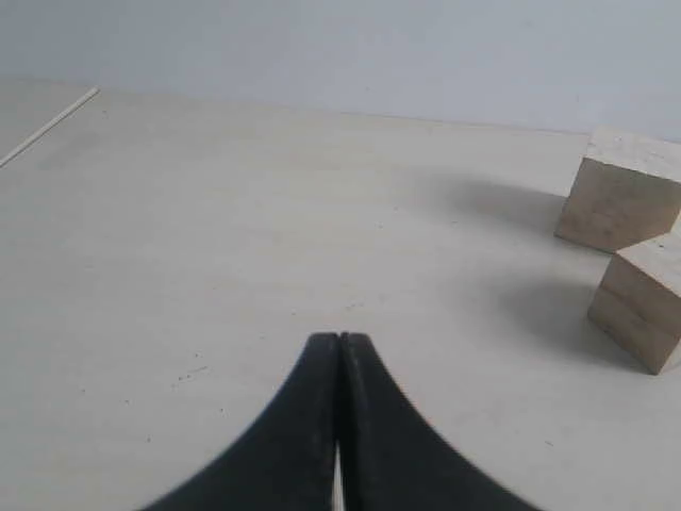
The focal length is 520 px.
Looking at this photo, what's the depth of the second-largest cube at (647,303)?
The camera is 325mm from the second-largest cube at (647,303).
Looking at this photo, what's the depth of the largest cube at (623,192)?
The camera is 413mm from the largest cube at (623,192).
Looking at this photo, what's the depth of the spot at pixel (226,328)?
The camera is 360mm from the spot at pixel (226,328).
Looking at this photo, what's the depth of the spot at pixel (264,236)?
The camera is 448mm from the spot at pixel (264,236).
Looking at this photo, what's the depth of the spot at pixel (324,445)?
The camera is 75mm from the spot at pixel (324,445).
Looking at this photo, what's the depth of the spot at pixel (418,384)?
The camera is 324mm from the spot at pixel (418,384).
